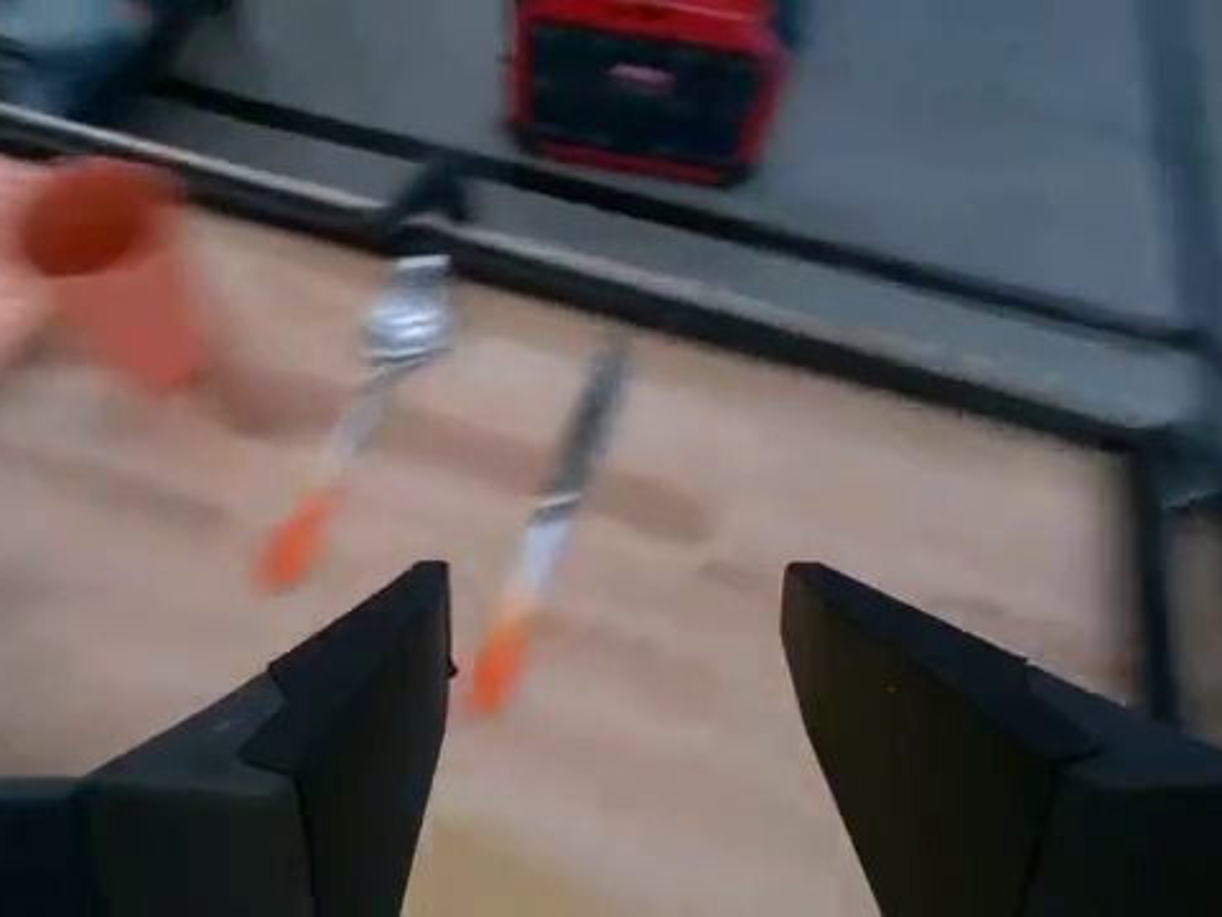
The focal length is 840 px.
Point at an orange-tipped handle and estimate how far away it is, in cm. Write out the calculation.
Position in the image: (291, 551)
Edges: (273, 589), (325, 486)
Size in pixels = √((325 − 273)² + (589 − 486)²) = 115 px
True size ≈ 5.8 cm
Distance from the camera = focal length × true size / size in pixels = 840 × 5.8 / 115 = 42.4 cm
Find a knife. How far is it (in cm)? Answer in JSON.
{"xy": [500, 661], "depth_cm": 38.8}
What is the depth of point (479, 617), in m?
0.40
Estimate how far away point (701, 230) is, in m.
1.71
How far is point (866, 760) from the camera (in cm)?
8.6
